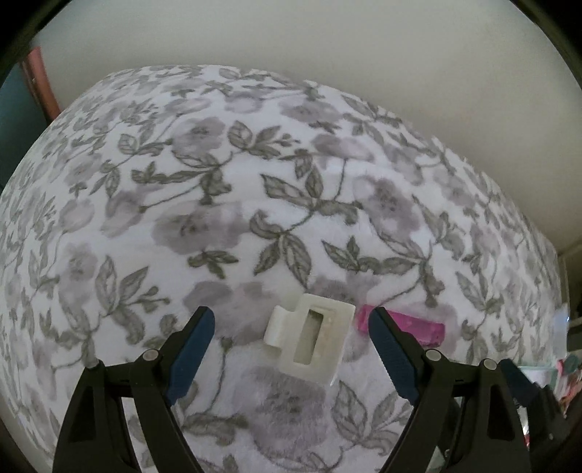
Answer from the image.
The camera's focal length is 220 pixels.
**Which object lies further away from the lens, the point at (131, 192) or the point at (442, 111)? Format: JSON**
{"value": "point at (442, 111)"}

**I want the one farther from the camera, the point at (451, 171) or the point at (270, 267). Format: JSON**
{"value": "point at (451, 171)"}

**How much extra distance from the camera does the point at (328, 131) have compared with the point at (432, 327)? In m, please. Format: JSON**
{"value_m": 0.080}

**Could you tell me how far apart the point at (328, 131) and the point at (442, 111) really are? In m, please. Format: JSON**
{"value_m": 0.226}

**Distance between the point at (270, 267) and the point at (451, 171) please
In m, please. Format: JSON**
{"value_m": 0.279}

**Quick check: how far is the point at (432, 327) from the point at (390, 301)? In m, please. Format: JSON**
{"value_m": 0.046}

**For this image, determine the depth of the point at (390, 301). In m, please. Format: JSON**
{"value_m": 0.161}

